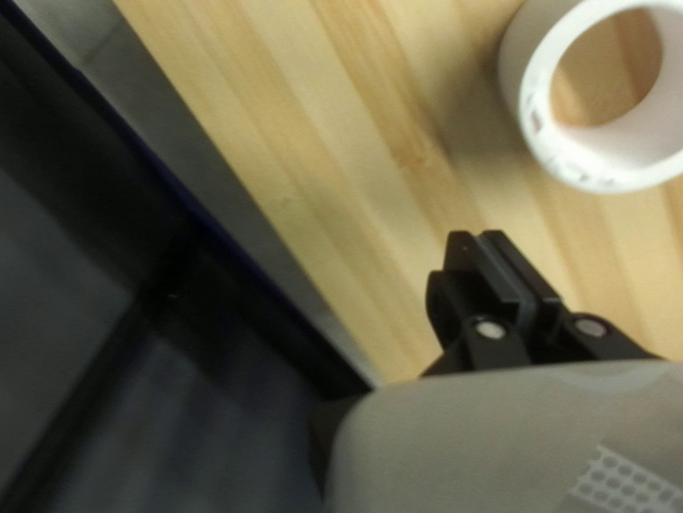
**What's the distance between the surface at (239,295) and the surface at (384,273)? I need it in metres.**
0.326 m

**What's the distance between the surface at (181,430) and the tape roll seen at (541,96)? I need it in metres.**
0.378 m

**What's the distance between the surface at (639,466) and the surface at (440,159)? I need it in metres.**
0.160 m

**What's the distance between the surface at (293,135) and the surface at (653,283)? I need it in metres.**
0.175 m

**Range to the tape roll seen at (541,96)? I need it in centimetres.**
16.2 cm

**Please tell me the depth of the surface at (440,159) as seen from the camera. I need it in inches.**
8.5 in

